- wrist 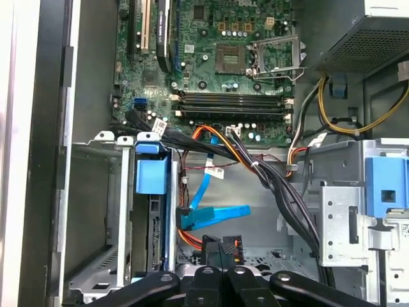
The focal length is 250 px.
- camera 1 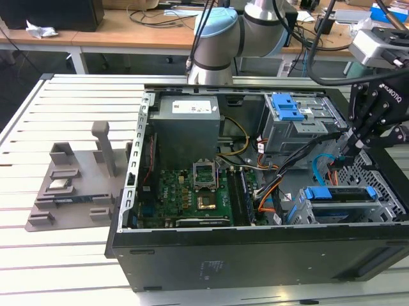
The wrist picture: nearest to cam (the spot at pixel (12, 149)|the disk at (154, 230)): The disk at (154, 230)
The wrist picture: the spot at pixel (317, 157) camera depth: 11 inches
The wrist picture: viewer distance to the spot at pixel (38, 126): 7 inches
